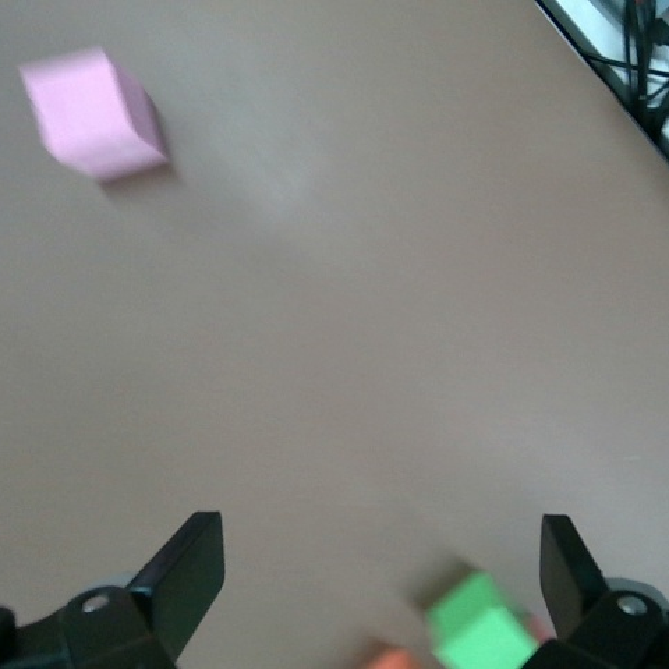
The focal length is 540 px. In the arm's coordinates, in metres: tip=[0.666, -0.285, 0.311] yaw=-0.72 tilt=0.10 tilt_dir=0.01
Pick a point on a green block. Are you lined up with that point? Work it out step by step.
Green block: pixel (477, 633)
Spot straight below the gripper: (377, 404)
Offset right in the image ≈ 0.074 m
Offset up in the image ≈ -0.178 m
Image right, in the arm's axes = (cos(yaw), sin(yaw)) = (cos(-0.72), sin(-0.72)) = (0.752, -0.659)
Image up, in the arm's axes = (-sin(yaw), cos(yaw)) = (0.659, 0.752)
Move = offset right × image right + offset up × image up = 0.074 × (0.752, -0.659) + (-0.178) × (0.659, 0.752) = (-0.062, -0.183) m
New position = tip + move = (0.666, -0.285) + (-0.062, -0.183) = (0.604, -0.468) m
Distance to move = √((-0.062)² + (-0.183)²) = 0.193 m
Lined up (within 0.02 m)? 0.193 ≥ 0.02, so no
